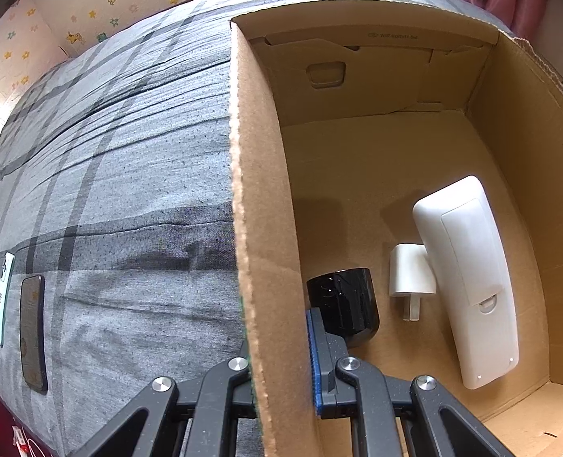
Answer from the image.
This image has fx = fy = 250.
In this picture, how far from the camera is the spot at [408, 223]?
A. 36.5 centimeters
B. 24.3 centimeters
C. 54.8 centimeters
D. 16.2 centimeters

D

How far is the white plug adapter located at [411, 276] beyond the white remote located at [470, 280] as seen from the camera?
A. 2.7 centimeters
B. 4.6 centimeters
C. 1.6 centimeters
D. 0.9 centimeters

A

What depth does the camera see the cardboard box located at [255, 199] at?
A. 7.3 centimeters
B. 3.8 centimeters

A

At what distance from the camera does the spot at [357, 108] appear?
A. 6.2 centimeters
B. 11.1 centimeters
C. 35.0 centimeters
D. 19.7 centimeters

D

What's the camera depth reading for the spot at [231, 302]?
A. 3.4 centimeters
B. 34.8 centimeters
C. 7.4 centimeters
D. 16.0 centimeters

D

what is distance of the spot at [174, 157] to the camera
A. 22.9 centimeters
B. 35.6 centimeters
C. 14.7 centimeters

A

